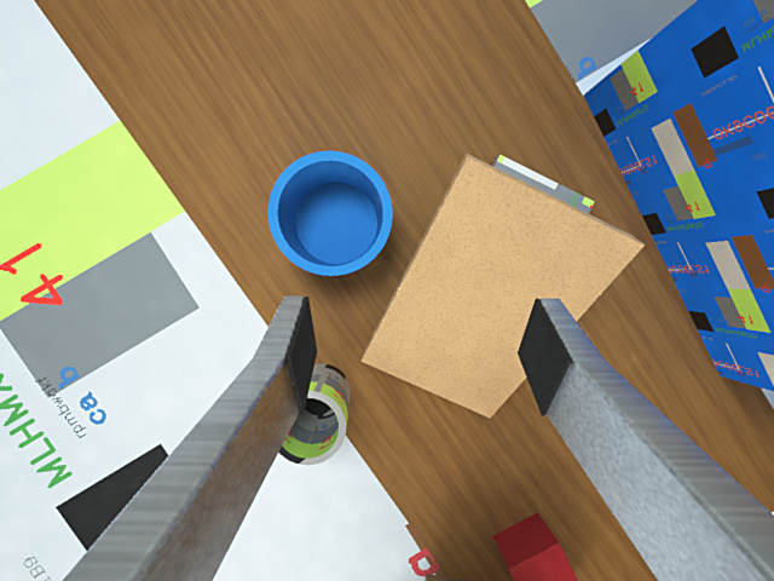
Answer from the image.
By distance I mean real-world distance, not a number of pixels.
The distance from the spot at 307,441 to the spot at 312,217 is 12.9 cm.
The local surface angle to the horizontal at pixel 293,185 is 86 degrees.
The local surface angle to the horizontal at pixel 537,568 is 0 degrees.
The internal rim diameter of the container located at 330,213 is 5.5 cm.
